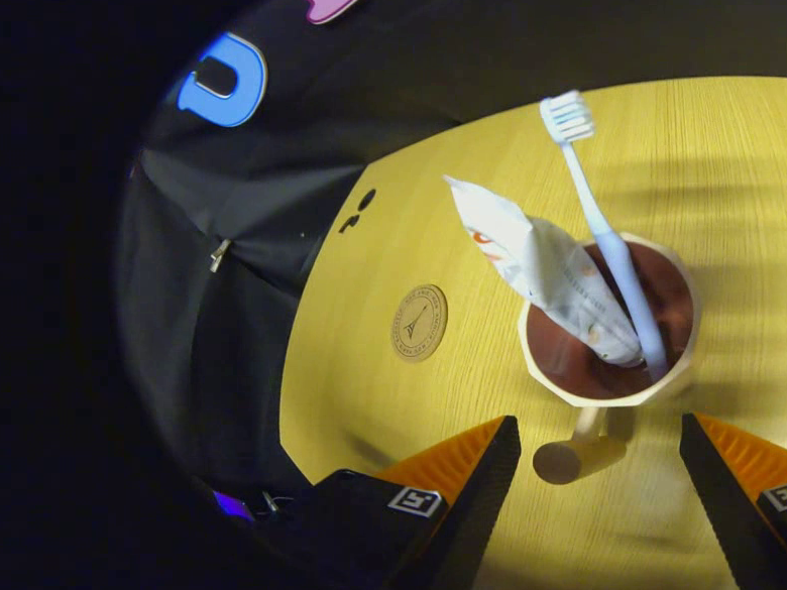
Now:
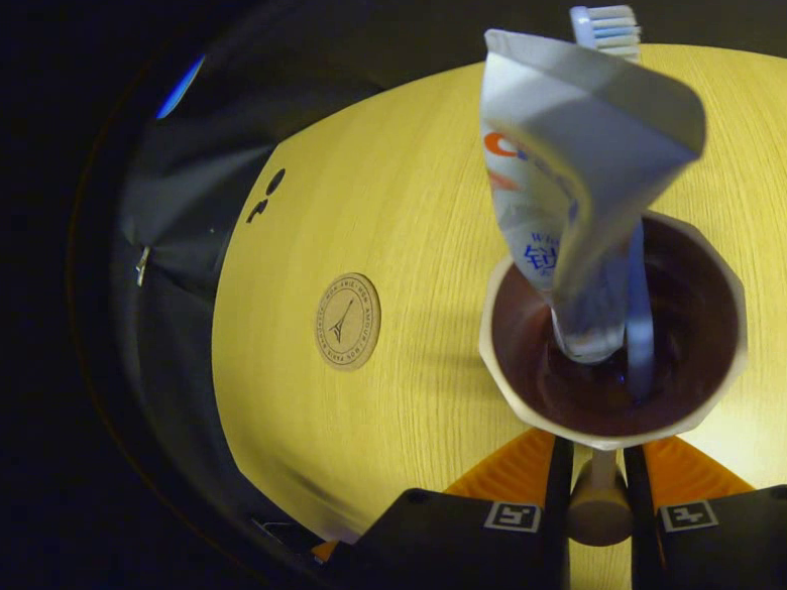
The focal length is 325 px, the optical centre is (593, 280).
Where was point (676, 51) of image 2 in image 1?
[713, 85]
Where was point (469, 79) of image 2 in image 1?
[534, 119]
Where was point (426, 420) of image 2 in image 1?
[467, 405]
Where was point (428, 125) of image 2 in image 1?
[498, 162]
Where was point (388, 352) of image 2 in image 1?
[449, 349]
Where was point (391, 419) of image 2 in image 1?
[441, 402]
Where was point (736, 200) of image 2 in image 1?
[753, 233]
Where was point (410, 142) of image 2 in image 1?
[483, 177]
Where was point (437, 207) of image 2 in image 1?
hidden
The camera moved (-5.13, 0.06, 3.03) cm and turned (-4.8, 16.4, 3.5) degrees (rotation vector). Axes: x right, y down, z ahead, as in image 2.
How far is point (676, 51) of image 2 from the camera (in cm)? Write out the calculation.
In image 1: (713, 85)
Lens distortion: too large to triangulate
Depth by eye: about 26.6 cm
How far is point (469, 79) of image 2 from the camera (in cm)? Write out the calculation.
In image 1: (534, 119)
Lens distortion: too large to triangulate
Depth by eye: about 28.8 cm
